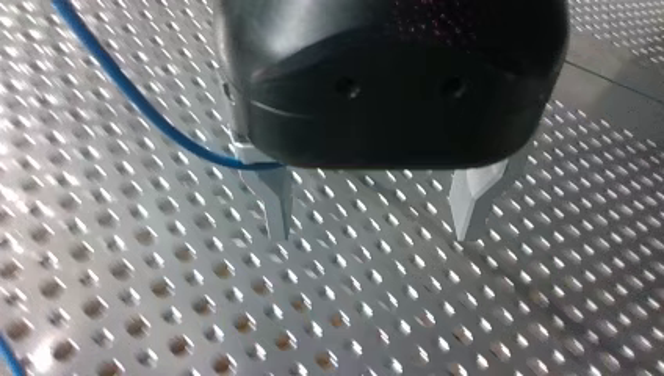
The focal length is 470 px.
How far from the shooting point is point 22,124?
247mm

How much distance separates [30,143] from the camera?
24.1 centimetres

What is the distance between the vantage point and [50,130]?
24.9 centimetres

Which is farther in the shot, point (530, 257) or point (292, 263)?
point (530, 257)

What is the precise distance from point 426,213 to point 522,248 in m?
0.060

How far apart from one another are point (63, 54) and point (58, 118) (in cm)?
5.3

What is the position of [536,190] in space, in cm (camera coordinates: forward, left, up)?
(31.5, -13.1, 0.8)

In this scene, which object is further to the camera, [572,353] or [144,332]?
[572,353]

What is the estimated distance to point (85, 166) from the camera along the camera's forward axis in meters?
0.241

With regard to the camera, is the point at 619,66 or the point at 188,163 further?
the point at 619,66

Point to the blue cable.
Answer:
(133, 94)

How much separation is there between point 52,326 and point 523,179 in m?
0.278

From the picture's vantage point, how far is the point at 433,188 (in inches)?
11.49

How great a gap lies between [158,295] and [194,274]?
0.018 m

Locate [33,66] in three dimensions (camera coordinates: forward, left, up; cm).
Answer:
(27.2, 17.3, 7.8)

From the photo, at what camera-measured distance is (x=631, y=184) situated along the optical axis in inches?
13.61

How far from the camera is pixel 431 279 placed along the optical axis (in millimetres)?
250

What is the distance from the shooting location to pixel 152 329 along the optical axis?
200mm
